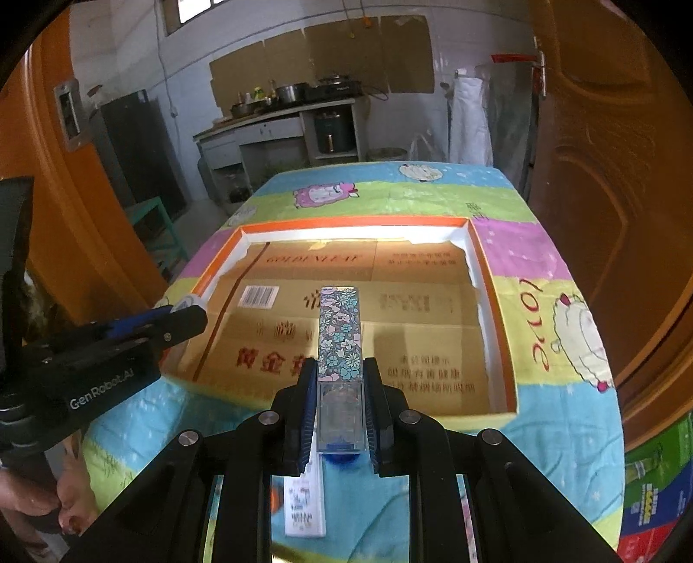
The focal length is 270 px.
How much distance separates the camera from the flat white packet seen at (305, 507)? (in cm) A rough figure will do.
13cm.
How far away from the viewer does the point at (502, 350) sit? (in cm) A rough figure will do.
17cm.
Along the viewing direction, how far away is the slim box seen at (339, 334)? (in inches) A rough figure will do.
5in.
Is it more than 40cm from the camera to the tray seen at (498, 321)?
No.
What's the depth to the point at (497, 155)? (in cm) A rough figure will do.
120cm.
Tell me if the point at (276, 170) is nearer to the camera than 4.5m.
Yes.
